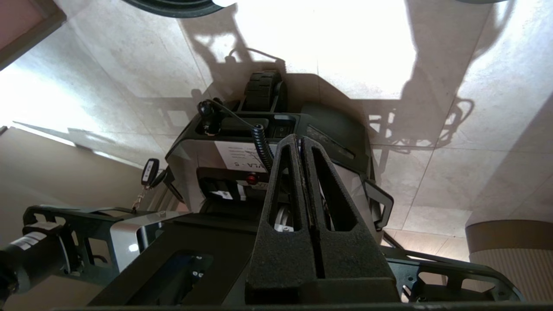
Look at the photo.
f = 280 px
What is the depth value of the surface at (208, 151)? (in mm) Around 584 millimeters.
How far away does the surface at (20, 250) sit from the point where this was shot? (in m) I'd estimate 0.47 meters.
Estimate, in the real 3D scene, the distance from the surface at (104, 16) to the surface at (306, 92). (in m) Just about 0.53 meters.
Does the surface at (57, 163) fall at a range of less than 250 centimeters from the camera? yes
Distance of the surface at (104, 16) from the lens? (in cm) Around 68 centimeters.
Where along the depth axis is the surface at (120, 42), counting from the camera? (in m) About 0.74 meters.
